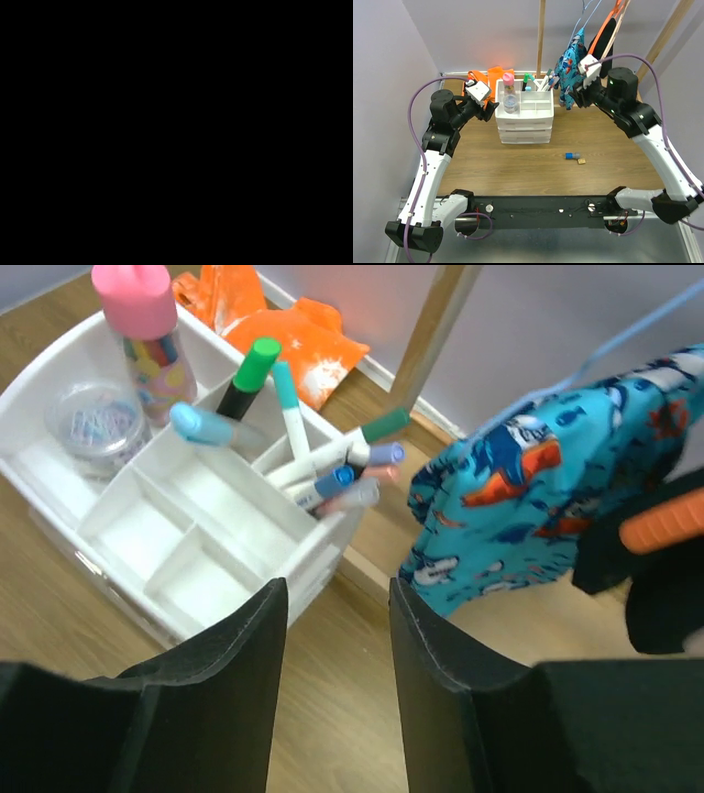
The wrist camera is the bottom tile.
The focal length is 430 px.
What is the true 3D distance from the surface at (499, 316) to the blue patterned cloth located at (539, 496), in centimeters?
Answer: 33.2
Could you estimate how far the blue patterned cloth located at (539, 496) is from the camera, in centimeters?
Answer: 29.0
Nearer to camera: the surface at (376, 455), or the surface at (58, 621)?
Answer: surface at (376, 455)
Could you estimate how far the surface at (539, 289) is from the camera, in centimeters?
Answer: 46.9
Which sits in front relative to the camera, the surface at (499, 316) or the surface at (198, 511)?
Answer: surface at (198, 511)
What depth would a depth sensor at the camera report for the surface at (183, 323), in centimeters?
Answer: 32.1
Please estimate how far the surface at (198, 511) lies from the surface at (539, 289). Give it in centimeters.
Answer: 43.2
Depth of the surface at (478, 664) from the viewer, in centimeters?
Answer: 7.6
